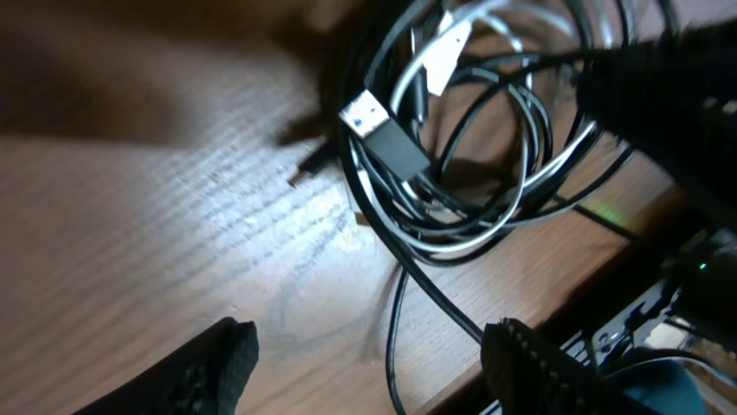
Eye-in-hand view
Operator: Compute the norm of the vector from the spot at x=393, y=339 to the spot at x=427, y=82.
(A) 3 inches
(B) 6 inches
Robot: B
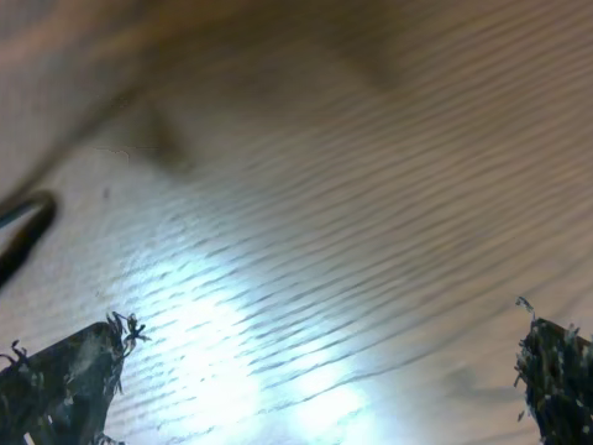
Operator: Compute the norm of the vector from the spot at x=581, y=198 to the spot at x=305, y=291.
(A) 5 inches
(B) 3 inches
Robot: A
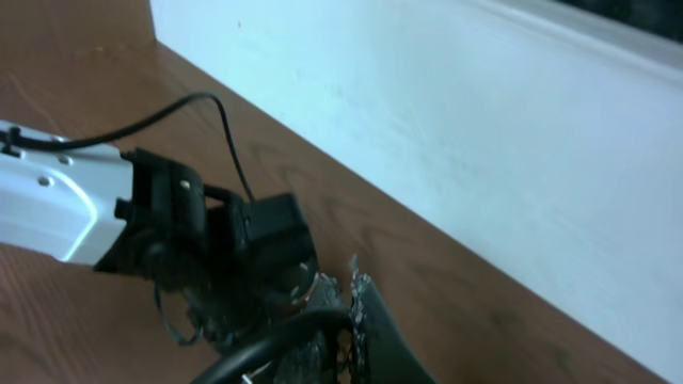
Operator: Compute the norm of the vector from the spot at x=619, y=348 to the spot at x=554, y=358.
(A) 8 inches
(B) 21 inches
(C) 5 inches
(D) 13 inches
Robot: C
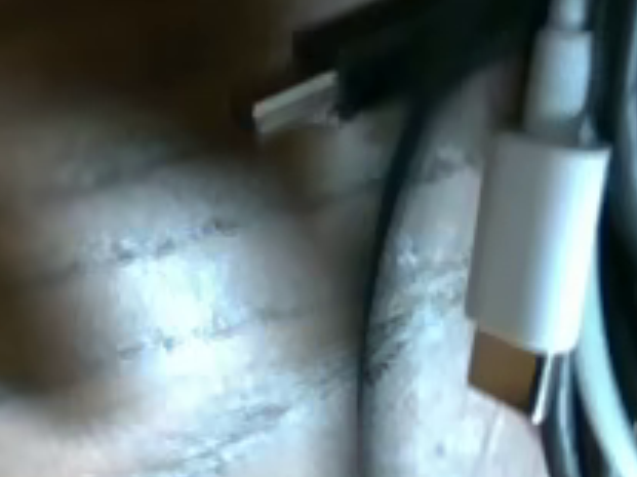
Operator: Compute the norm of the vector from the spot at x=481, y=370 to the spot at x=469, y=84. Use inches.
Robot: 1 inch
